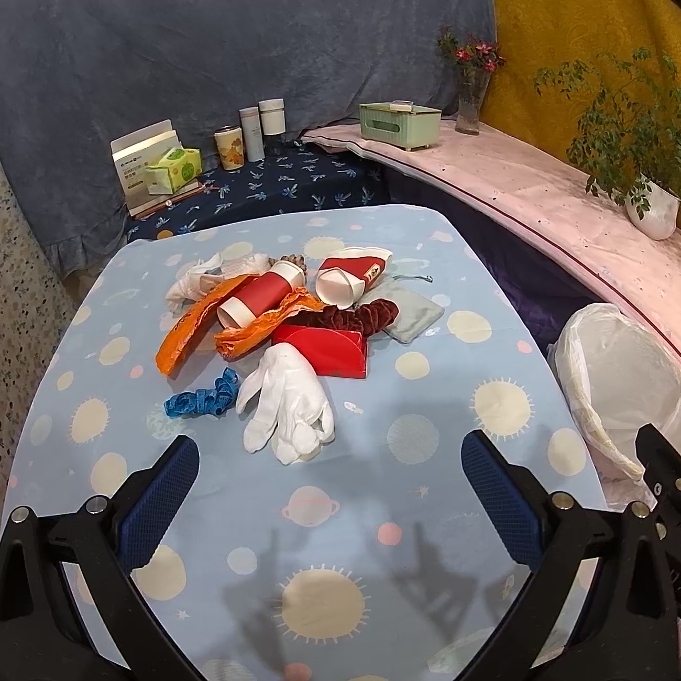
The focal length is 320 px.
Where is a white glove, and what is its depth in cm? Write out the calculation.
Position in the image: (293, 405)
Edge pixels: (267, 348), (296, 460)
Span in pixels = √((296 - 267)² + (460 - 348)²) = 116 px
Physical span ≈ 10.5 cm
Depth = focal length · physical span / span in pixels = 320 · 10.5 / 116 = 29.0 cm
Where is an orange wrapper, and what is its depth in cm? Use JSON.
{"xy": [173, 351], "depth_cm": 29.0}
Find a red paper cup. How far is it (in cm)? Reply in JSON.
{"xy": [348, 273], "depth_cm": 34.5}
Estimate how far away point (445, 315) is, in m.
0.360
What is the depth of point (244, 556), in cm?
20.5
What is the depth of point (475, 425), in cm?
26.5
